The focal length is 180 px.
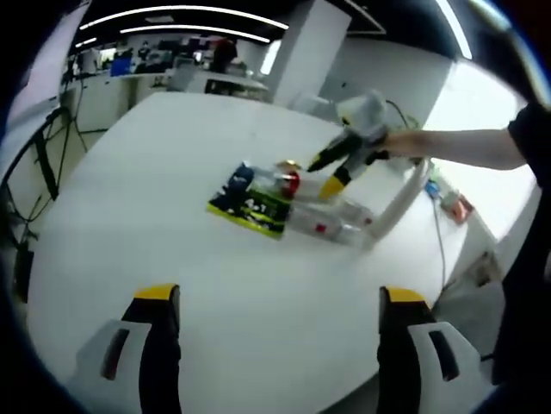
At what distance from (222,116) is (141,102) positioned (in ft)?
1.370

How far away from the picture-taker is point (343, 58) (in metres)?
2.587

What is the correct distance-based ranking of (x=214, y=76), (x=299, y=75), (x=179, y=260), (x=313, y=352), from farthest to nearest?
1. (x=299, y=75)
2. (x=214, y=76)
3. (x=179, y=260)
4. (x=313, y=352)

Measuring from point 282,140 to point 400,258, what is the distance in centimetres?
47.1

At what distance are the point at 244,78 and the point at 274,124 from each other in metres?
2.535

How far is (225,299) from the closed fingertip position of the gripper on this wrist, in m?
0.083

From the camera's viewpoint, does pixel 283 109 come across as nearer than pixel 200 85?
Yes

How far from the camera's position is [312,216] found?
0.898 ft

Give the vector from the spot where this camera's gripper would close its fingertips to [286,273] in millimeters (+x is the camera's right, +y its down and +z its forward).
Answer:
(10, 33, 93)

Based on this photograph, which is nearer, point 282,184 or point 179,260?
point 179,260

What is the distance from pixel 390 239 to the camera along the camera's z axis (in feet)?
1.160

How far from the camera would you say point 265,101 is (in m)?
2.643

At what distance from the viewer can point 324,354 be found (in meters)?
0.147

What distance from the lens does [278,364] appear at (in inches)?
5.11

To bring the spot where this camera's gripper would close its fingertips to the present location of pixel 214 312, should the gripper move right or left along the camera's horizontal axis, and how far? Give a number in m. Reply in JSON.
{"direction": "left", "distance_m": 0.062}

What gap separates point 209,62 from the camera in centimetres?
284.3

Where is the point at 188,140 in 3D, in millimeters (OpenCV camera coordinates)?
(-217, -158, 380)

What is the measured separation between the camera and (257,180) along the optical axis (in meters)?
0.334

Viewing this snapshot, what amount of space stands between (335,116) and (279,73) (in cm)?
134.9

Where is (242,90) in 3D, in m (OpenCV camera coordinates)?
(-0.682, -2.107, 2.801)

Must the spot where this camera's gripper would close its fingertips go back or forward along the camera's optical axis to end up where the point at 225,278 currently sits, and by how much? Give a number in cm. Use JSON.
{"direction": "forward", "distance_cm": 6.2}

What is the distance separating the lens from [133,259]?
154 mm

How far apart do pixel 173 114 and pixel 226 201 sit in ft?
1.519

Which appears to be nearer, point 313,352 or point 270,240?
point 313,352

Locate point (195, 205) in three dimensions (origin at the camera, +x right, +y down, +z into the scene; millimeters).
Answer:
(-123, -1, 248)

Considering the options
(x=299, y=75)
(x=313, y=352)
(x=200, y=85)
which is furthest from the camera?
(x=299, y=75)

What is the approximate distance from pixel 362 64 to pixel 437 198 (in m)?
2.866
